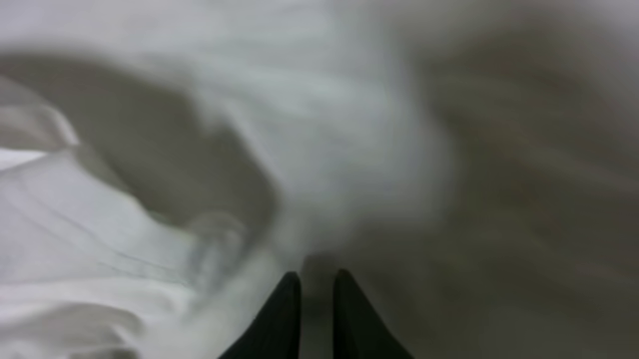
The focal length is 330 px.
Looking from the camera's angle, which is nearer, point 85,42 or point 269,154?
point 269,154

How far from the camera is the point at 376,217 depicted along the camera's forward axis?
10.3cm

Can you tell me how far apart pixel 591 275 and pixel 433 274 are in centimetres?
4.3

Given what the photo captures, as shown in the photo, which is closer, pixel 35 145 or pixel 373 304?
pixel 373 304

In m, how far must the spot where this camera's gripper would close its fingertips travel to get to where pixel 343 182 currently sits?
0.037

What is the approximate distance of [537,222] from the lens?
0.096 metres

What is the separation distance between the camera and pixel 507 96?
107 millimetres

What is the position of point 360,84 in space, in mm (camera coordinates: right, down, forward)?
(16, -33, 115)

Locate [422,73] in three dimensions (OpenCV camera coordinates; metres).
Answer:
(0.037, -0.037, 0.113)

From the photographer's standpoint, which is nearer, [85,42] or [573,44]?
[573,44]

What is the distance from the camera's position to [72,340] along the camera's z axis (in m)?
0.110

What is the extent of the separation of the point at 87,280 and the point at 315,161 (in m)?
0.091

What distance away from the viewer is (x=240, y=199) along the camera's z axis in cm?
11.2

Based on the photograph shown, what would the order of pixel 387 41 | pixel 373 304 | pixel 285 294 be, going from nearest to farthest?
pixel 285 294, pixel 373 304, pixel 387 41

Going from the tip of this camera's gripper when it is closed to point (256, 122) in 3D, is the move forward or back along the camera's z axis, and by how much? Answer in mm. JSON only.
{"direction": "forward", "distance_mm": 22}

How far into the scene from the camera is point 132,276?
11.2cm

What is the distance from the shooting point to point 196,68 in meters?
0.126

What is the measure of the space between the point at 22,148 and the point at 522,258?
187 mm

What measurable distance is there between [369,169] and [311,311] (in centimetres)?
4.9

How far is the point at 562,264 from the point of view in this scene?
9.3 centimetres

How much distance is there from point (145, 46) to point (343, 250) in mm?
114

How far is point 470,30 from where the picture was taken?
0.115m

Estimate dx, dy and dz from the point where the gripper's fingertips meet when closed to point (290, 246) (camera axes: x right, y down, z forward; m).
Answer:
(-0.008, -0.013, 0.010)

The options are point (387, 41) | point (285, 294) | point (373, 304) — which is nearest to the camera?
point (285, 294)

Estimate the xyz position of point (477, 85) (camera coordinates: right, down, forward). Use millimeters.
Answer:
(55, -32, 109)

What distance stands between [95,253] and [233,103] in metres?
0.074

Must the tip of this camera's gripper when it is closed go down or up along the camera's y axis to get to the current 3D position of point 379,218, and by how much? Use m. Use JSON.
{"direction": "up", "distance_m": 0.022}
